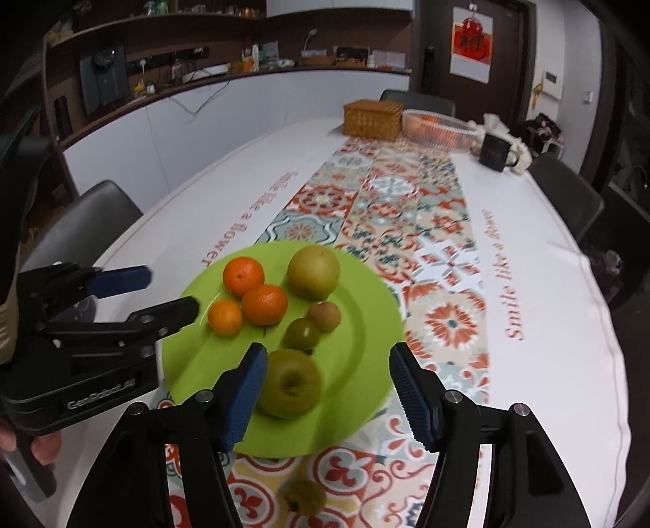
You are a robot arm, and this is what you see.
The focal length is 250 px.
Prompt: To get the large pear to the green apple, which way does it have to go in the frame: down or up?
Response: down

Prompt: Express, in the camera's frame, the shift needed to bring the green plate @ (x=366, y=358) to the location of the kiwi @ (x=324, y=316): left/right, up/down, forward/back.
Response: 1.3 inches left; 1.3 inches up; 0.5 inches forward

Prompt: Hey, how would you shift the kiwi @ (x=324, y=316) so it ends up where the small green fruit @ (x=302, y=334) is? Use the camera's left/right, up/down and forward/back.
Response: 0.7 inches left; 0.5 inches down; 0.5 inches back

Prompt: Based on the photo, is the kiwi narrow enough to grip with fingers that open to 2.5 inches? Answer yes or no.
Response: yes

